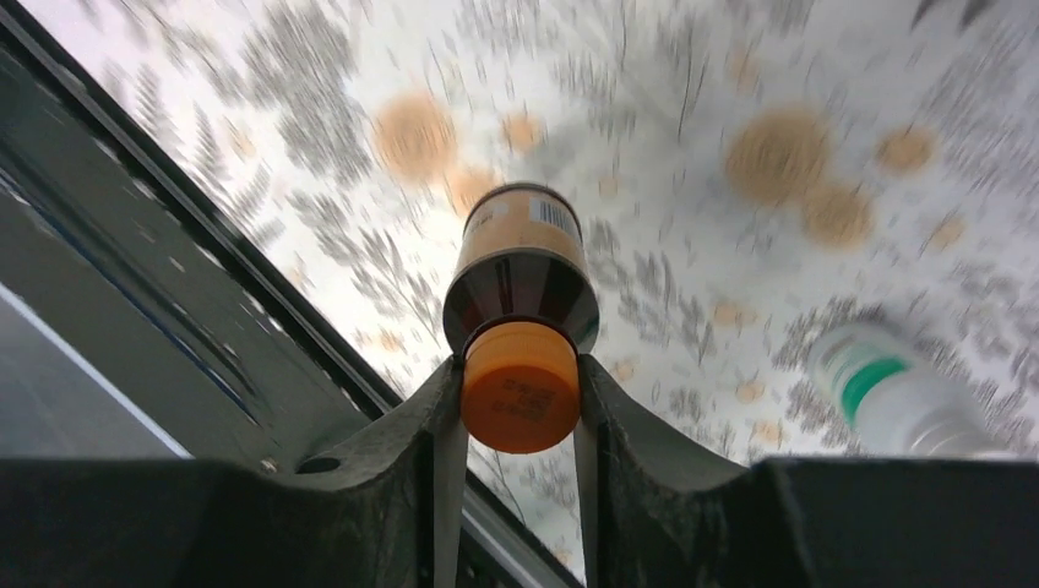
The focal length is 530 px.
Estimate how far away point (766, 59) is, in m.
0.232
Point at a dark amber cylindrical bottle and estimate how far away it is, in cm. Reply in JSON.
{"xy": [521, 276], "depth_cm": 14.0}
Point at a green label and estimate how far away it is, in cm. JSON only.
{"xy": [868, 379], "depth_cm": 22.4}
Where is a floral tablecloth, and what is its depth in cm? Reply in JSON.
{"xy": [686, 147], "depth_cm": 24.8}
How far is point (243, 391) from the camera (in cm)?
32.2
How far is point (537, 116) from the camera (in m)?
0.251
